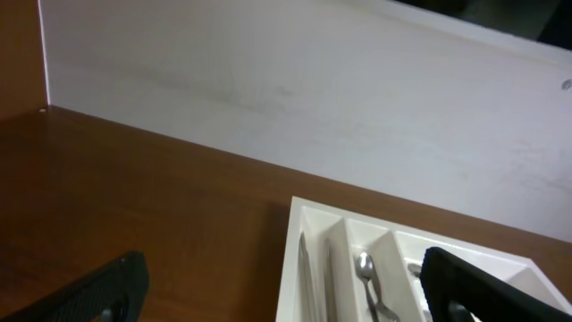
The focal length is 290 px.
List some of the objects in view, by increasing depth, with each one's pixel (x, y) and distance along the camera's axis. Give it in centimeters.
silver knife: [330, 298], 39.0 cm
silver knife: [304, 259], 42.6 cm
silver spoon: [364, 264], 45.4 cm
white cutlery tray: [391, 246], 46.1 cm

